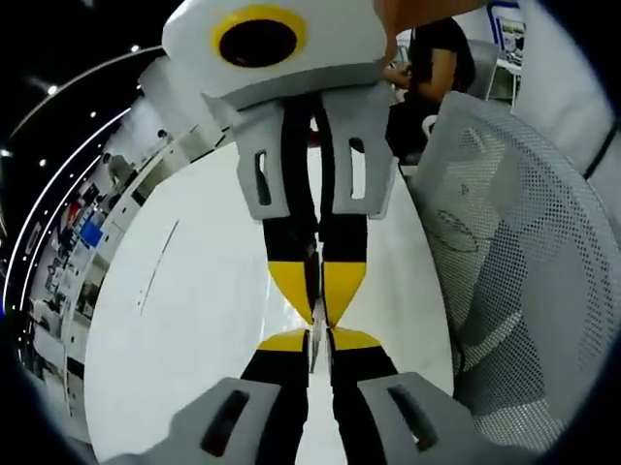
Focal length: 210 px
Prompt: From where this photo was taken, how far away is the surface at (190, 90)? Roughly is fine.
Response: ~113 inches

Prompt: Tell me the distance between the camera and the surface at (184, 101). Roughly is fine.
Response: ~115 inches

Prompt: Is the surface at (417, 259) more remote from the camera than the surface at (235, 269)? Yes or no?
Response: no

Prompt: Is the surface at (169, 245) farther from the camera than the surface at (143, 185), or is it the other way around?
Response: the surface at (143, 185)

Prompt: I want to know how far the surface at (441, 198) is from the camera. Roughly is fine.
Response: ~9 inches

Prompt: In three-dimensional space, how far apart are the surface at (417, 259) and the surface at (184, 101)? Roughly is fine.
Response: ~187 inches

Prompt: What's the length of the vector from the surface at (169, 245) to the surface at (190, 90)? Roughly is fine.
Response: ~174 inches

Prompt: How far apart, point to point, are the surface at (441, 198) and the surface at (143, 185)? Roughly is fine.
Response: ~141 inches

